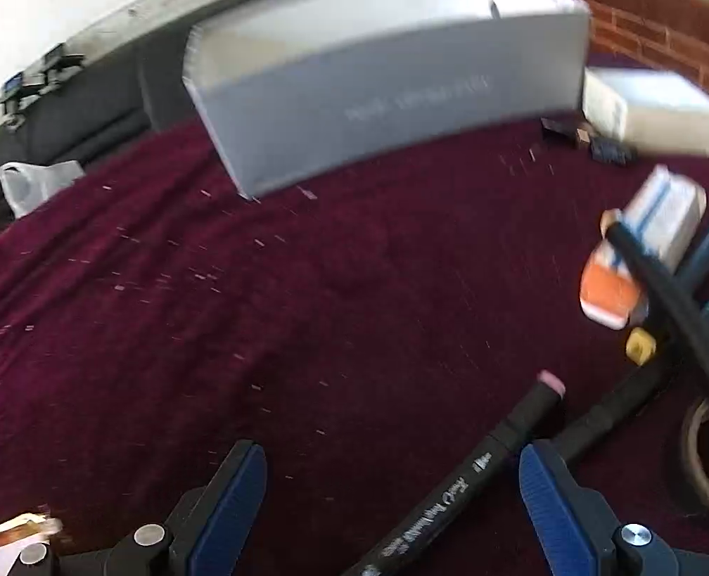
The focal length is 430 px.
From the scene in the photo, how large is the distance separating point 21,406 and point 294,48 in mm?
382

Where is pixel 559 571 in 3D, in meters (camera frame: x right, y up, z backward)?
(0.043, -0.059, -0.069)

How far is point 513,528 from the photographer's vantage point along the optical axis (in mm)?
126

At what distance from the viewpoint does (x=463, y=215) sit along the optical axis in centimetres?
24.6

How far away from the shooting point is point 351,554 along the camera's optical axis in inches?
5.22

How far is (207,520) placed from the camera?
76 millimetres

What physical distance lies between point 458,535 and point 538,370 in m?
0.077

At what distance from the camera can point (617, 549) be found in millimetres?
60

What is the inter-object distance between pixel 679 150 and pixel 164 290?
15.27 inches

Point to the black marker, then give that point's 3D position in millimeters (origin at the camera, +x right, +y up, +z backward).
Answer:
(416, 520), at (19, -76, -126)

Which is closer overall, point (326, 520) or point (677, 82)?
point (326, 520)

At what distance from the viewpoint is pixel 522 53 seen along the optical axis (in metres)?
0.261

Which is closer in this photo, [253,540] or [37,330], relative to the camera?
[253,540]

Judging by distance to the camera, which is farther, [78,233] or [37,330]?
[78,233]

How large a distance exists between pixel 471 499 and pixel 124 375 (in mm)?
195

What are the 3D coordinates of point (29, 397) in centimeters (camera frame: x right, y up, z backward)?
(-22.6, -6.6, -22.8)

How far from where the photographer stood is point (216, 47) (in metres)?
0.348

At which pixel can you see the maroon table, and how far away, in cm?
(261, 312), 22.6 cm

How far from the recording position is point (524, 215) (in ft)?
0.772
